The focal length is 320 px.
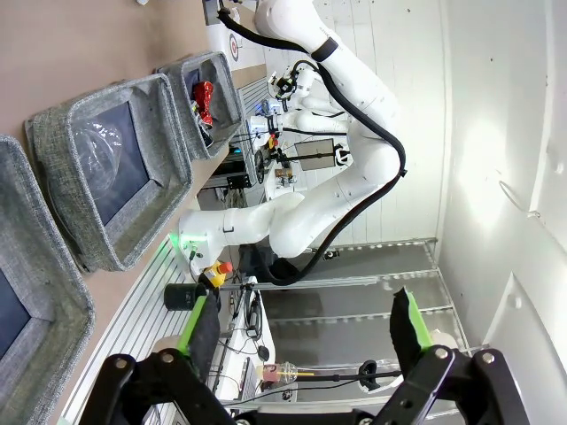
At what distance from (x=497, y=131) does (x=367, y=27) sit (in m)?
1.785

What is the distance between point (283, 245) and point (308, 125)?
3.968 ft

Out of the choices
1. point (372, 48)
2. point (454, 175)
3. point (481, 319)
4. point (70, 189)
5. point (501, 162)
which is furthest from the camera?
point (454, 175)

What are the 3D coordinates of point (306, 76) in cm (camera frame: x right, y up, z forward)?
(11.3, 84.0, 179.8)

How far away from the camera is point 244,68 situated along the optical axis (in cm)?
202.3

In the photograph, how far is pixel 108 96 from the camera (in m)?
0.427

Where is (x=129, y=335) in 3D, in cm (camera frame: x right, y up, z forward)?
(-37.0, -27.8, 65.8)

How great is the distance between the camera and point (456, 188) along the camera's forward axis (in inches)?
136.78

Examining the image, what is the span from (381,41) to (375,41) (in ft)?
0.231

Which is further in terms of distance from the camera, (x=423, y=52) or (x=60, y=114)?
(x=423, y=52)

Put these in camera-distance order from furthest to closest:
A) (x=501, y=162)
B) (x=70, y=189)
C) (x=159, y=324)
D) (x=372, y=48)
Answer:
(x=372, y=48)
(x=501, y=162)
(x=159, y=324)
(x=70, y=189)

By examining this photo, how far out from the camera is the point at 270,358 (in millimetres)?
1469

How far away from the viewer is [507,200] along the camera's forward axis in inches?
95.01

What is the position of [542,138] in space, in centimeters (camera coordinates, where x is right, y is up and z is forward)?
(186.0, 57.1, 175.9)

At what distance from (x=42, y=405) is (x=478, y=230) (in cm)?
359.3

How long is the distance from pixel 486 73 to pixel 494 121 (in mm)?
485

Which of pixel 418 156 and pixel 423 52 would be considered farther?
pixel 418 156

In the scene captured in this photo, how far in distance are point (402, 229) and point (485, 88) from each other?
2.245 meters

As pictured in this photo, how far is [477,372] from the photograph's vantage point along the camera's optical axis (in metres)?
0.083

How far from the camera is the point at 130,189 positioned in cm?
50.7

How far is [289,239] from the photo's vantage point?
87.5 centimetres

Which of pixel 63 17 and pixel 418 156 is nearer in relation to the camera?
pixel 63 17

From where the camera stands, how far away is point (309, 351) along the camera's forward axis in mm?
3234
